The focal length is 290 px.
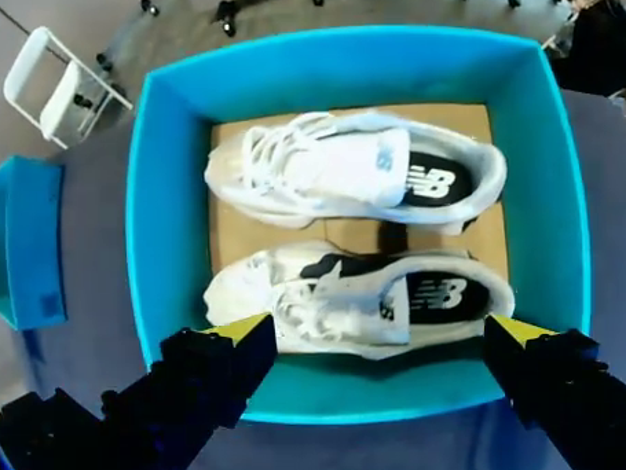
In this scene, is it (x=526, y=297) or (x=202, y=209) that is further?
(x=202, y=209)

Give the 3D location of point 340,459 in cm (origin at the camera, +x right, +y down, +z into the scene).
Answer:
(1.5, 31.4, 31.5)

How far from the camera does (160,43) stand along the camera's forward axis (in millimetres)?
1331

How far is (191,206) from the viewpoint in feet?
1.010

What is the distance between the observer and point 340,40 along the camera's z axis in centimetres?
19.5

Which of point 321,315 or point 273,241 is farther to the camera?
point 273,241

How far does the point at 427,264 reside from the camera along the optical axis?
0.204 metres

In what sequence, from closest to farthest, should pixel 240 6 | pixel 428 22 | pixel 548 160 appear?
1. pixel 548 160
2. pixel 428 22
3. pixel 240 6

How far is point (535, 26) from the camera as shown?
95.6 centimetres

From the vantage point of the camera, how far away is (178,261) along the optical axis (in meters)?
0.276

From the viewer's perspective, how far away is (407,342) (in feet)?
0.665

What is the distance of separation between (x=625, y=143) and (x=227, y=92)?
0.599 m

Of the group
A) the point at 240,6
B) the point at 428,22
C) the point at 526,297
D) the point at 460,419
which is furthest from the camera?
the point at 240,6

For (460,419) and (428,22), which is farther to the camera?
(428,22)

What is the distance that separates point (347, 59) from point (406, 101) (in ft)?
0.355

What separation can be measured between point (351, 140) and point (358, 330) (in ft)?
0.469

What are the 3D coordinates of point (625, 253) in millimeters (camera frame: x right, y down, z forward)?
(465, 43, 246)

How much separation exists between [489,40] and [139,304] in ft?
1.206

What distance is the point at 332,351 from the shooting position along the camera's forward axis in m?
0.215

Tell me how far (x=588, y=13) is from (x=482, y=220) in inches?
44.97

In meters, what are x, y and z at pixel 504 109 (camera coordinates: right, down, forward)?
(0.204, -0.139, 0.244)

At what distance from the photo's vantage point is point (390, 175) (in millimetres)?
198

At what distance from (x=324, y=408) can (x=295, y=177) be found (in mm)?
175
